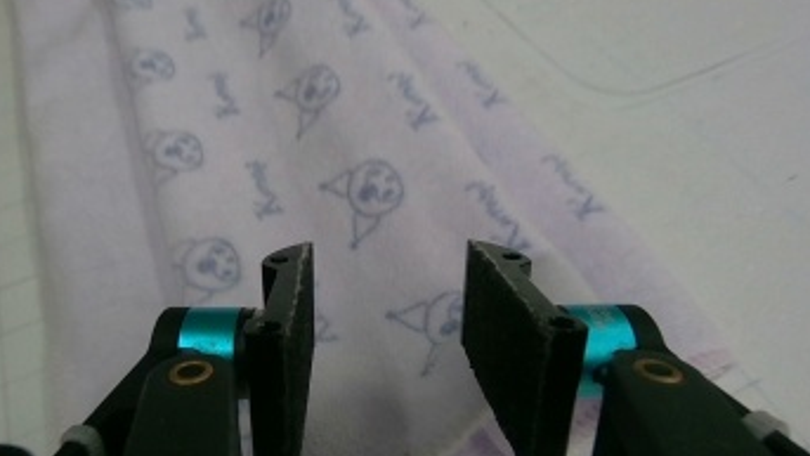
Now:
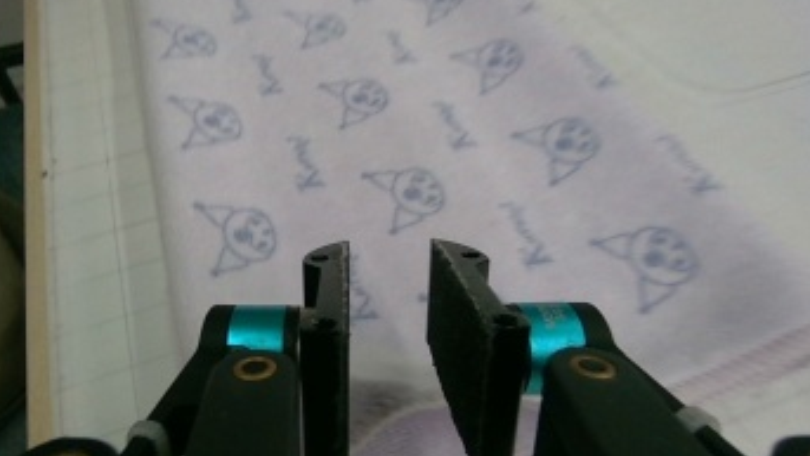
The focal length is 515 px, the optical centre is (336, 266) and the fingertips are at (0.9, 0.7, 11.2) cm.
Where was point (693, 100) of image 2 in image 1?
[591, 106]
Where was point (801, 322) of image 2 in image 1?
[696, 350]
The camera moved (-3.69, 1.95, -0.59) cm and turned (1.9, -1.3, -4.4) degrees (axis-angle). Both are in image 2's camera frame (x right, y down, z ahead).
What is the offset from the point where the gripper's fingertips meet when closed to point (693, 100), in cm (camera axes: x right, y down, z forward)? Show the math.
In image 1: (591, 106)
Lens distortion: small
Without the rotation = (591, 106) rotated by (-1.9, 1.3, 4.4) degrees = (614, 143)
Parallax in x = 614 - 693 = -79 px
Pixels from centre = 614 - 336 = 278 px
Depth = (focal length * move right - pixels from centre * move ahead) / parallax = (515 * (-3.69) - 278 * (-0.59)) / (-79) = (-1900.35 - (-164.02)) / (-79) = -1736.33 / (-79) = 22.0 cm
Right of the camera: about 15.4 cm
Down from the camera: about -7.2 cm
From the fingertips = (right, down, depth) - fingertips = (15.4, -7.2, 22.0) - (0.9, 0.7, 11.2) = (14.5, -7.9, 10.8) cm
Would the fingertips close on that exact spot? no
